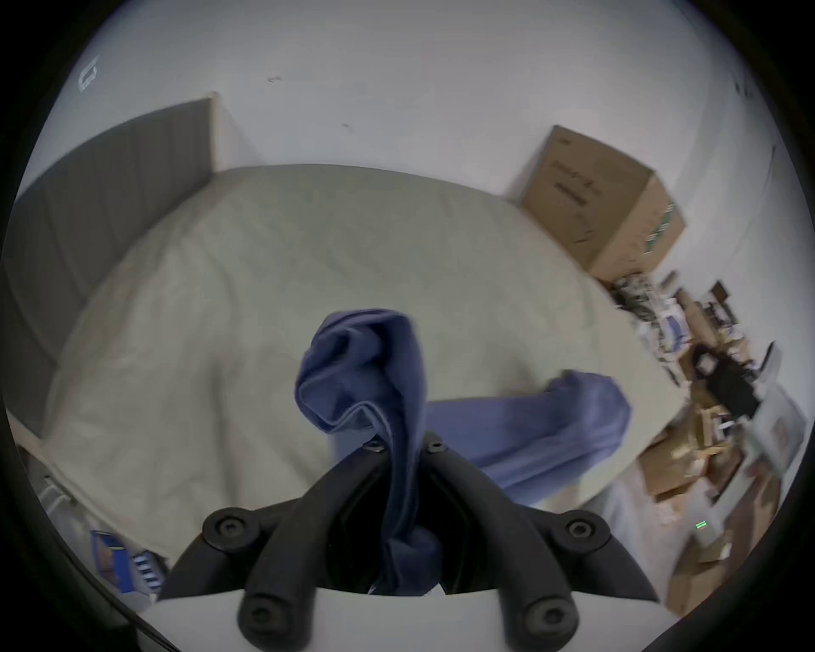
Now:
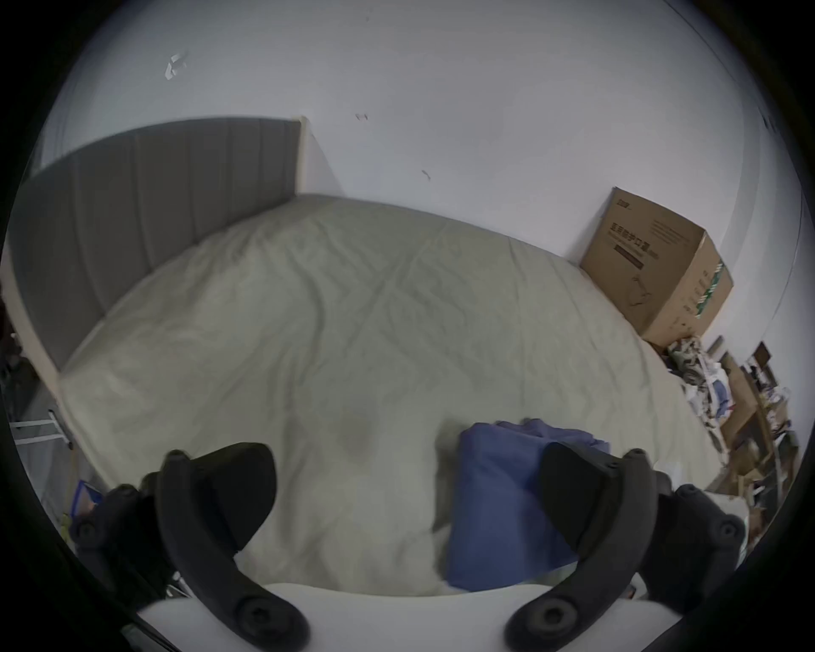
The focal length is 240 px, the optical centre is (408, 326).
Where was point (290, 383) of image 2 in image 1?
[217, 385]
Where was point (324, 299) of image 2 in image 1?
[239, 288]
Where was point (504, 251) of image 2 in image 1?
[434, 197]
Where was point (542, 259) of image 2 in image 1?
[477, 202]
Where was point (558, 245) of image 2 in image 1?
[495, 183]
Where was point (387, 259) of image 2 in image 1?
[303, 228]
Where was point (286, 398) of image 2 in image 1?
[216, 401]
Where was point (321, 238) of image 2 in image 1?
[237, 219]
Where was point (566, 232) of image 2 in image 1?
[503, 172]
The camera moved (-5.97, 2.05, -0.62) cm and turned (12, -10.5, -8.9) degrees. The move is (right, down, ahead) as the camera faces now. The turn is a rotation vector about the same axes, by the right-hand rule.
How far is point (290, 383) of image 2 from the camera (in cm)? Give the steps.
In image 1: (217, 385)
Lens distortion: too large to triangulate
Depth by eye ≈ 25.1 cm
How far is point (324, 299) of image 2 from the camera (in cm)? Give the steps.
In image 1: (239, 288)
Lens distortion: too large to triangulate
Depth by eye ≈ 37.7 cm
